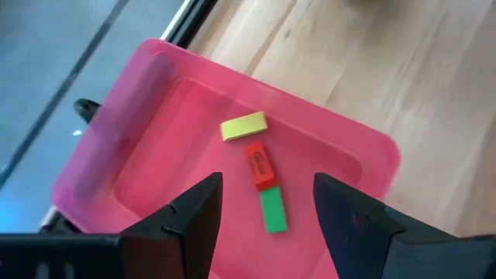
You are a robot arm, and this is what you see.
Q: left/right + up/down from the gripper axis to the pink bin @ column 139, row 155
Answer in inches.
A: Move the gripper 5.6 in to the left and 2.4 in down.
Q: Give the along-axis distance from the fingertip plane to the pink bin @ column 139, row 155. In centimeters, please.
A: The pink bin @ column 139, row 155 is 17.7 cm ahead.
